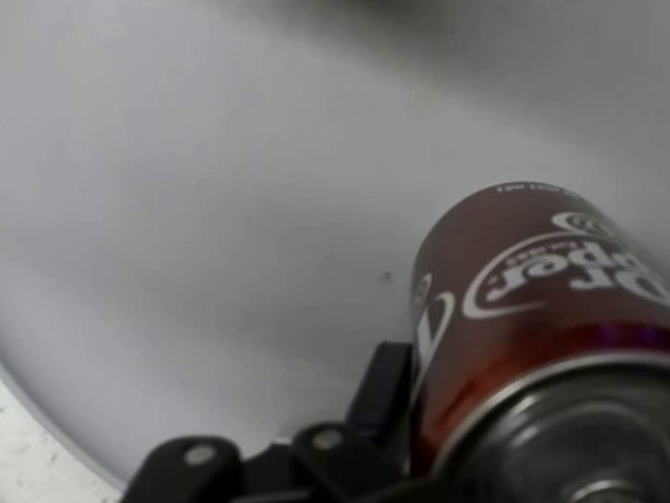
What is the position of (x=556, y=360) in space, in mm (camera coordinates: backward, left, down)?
(-104, -30, 15)

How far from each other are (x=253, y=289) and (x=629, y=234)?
0.334 feet

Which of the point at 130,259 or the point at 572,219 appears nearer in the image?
the point at 572,219

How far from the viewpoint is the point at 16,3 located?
20.3 cm

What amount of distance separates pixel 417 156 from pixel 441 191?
1.1cm

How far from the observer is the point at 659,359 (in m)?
0.10

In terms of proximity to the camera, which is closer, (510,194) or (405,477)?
(405,477)

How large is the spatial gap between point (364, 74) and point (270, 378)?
3.43 inches

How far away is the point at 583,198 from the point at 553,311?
0.09 metres

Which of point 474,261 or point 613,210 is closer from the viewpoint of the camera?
point 474,261

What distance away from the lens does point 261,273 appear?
0.21m

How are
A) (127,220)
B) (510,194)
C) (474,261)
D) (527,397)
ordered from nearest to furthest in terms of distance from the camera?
(527,397) → (474,261) → (510,194) → (127,220)

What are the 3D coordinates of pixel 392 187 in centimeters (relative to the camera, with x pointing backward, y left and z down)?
(-20.4, -1.5, -1.6)

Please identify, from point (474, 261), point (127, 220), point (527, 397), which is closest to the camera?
point (527, 397)

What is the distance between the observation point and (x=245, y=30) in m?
0.20

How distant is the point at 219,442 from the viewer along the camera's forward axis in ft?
0.39

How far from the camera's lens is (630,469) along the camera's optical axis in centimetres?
10.4

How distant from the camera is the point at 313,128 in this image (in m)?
0.20

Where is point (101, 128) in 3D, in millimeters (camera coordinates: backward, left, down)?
(-209, 60, -31)

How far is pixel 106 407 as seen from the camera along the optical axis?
0.22 meters

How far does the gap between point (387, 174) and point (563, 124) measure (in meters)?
0.05

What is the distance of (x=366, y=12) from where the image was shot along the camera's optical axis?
19.4 cm
